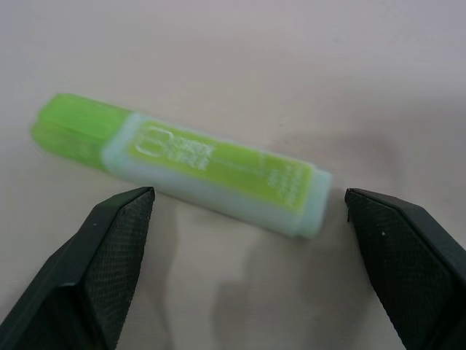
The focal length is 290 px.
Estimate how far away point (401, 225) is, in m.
0.070
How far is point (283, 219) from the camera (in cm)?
8.9
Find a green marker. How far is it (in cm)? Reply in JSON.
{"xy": [275, 192], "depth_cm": 9.0}
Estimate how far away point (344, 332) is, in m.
0.082
